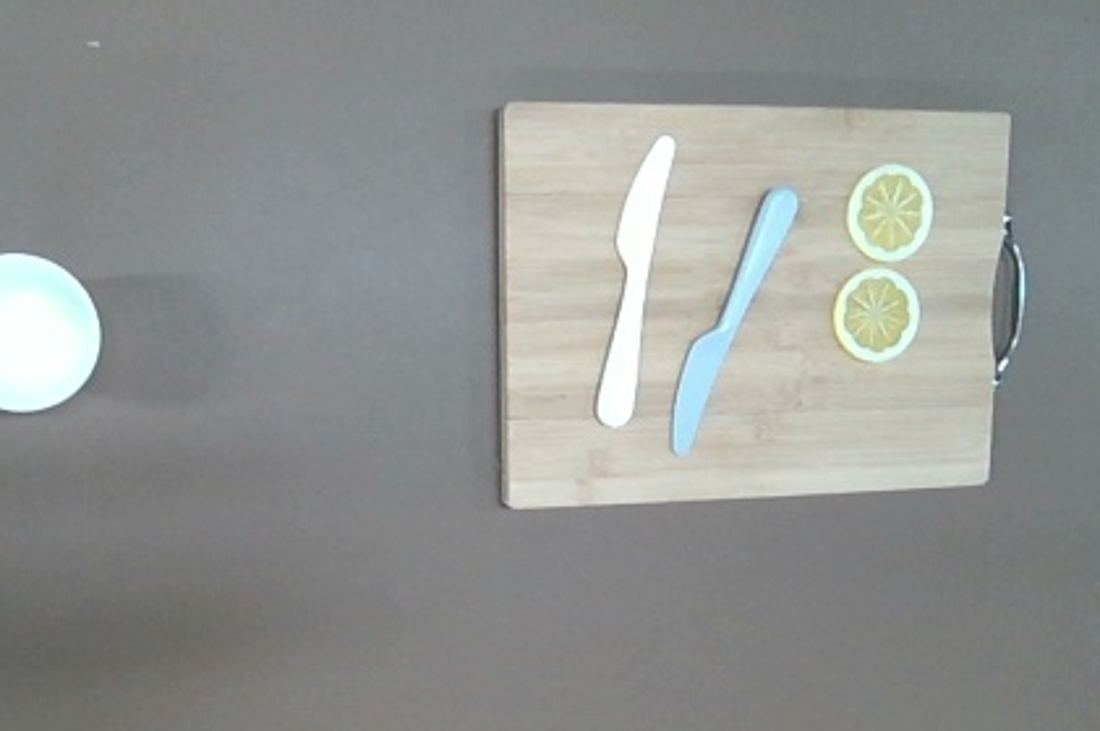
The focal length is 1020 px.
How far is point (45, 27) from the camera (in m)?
0.550
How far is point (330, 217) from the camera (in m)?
0.588
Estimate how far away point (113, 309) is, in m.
0.578
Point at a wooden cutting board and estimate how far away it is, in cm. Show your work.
Location: (808, 419)
Edge pixels: (753, 108), (753, 494)
Size in the image = 494 - 108 = 386 px
Real size: about 24.0 cm
Depth = focal length * real size / size in the image = 1020 * 24.0 / 386 = 63.4 cm
